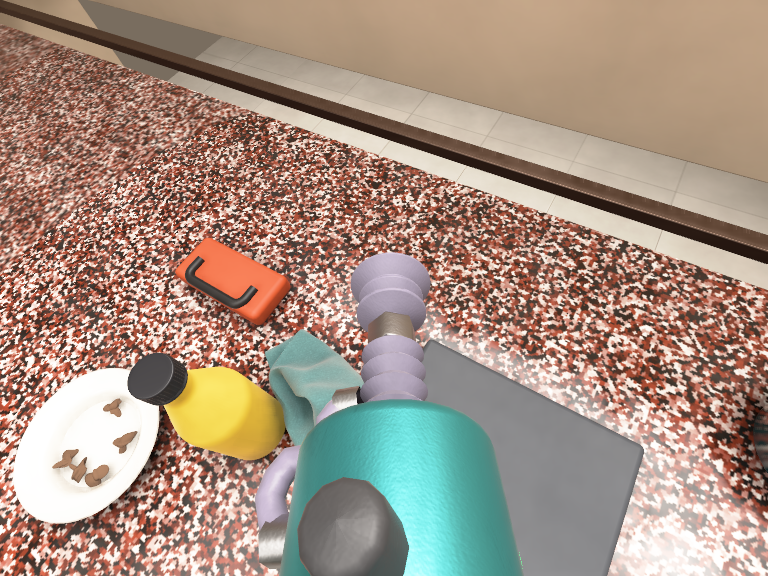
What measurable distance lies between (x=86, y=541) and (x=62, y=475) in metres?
0.073

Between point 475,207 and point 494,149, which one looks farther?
point 494,149

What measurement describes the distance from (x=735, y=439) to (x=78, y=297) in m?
0.754

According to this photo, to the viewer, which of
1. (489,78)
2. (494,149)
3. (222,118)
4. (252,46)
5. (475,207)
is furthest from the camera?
(252,46)

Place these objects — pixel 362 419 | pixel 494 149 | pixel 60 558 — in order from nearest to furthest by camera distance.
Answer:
pixel 362 419 < pixel 60 558 < pixel 494 149

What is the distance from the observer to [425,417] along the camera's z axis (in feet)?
0.224

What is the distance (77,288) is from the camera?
0.536 metres

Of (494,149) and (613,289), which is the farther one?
(494,149)

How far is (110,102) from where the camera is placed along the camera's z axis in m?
0.746

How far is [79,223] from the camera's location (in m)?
0.597

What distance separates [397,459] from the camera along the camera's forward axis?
6.2 cm

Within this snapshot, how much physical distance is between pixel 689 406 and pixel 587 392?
0.091 meters

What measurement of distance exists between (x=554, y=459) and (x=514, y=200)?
1440 millimetres

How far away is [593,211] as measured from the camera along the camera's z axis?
1.575 m

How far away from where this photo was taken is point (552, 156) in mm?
1741

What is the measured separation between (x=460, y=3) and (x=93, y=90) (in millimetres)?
705

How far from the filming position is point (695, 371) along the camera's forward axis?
39.5cm

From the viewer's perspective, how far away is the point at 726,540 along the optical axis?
0.328m

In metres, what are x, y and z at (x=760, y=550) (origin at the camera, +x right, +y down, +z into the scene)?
(0.304, 0.212, 0.322)

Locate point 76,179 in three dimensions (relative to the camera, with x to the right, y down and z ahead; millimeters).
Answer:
(-500, -176, 648)

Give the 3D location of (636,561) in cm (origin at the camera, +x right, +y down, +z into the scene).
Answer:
(20.8, 22.5, 32.8)

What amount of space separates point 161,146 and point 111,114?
0.162 m

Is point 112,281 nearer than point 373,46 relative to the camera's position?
Yes
